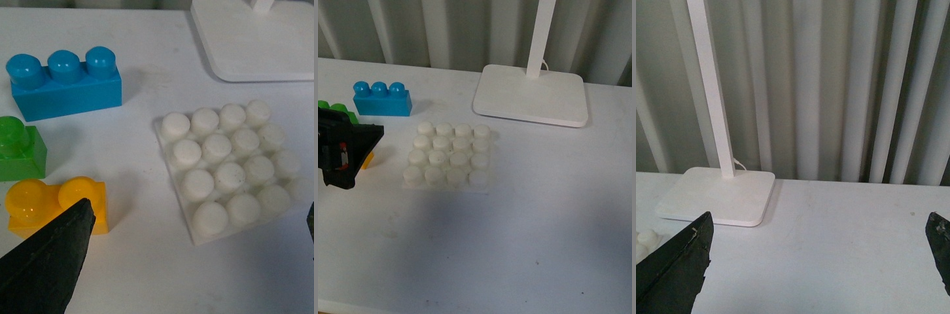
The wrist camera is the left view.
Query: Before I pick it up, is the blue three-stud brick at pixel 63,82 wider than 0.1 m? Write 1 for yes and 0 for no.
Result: 0
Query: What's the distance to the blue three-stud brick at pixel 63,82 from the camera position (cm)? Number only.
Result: 23.3
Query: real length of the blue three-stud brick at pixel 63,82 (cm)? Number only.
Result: 9.5
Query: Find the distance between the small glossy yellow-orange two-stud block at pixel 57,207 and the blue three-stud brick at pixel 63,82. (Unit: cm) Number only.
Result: 11.7
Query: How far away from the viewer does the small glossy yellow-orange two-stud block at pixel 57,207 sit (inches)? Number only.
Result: 7.0
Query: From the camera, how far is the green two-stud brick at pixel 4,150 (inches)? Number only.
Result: 7.3
